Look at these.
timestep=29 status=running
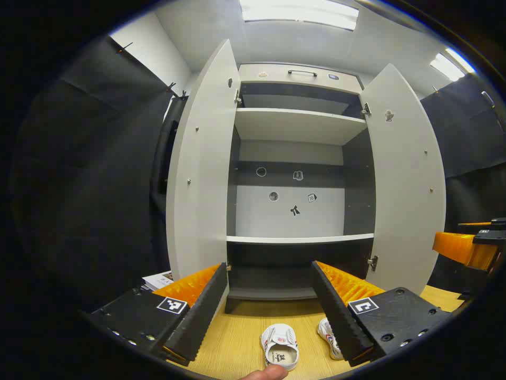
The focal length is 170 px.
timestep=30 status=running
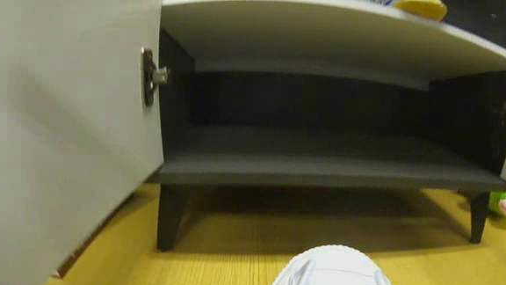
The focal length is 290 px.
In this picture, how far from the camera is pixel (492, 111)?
It's 30.1cm away.
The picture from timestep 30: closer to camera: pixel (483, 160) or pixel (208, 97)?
Should be pixel (483, 160).
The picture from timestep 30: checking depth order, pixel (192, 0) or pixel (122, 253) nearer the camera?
That's pixel (192, 0).
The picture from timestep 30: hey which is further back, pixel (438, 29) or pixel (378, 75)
Pixel (378, 75) lies farther out.
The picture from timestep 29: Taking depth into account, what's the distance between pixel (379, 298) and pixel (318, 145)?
approx 72.2cm
